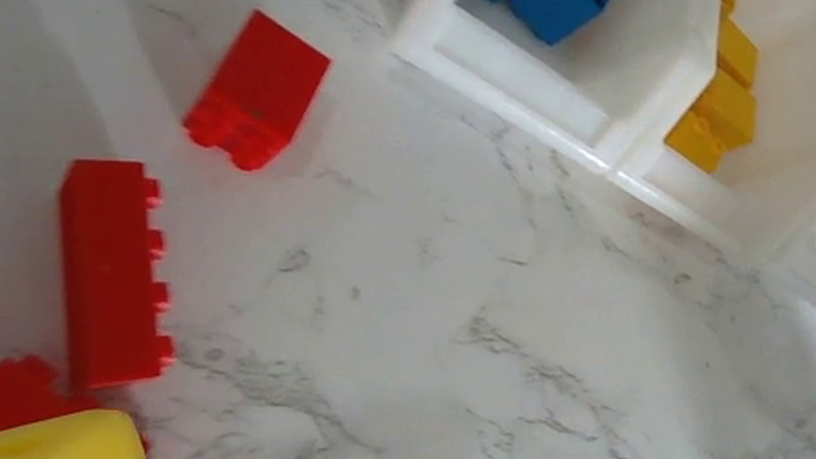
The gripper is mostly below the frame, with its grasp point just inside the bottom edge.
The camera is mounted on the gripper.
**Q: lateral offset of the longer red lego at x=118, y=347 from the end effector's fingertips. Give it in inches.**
left by 4.1 in

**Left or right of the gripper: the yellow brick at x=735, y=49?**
right

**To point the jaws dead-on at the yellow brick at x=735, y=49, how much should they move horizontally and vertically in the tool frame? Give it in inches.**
right by 5.5 in, then down by 1.6 in

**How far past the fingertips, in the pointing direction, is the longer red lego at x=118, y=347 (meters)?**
0.081 m

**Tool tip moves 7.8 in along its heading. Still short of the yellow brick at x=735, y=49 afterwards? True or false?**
true

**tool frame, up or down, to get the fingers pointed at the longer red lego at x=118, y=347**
down

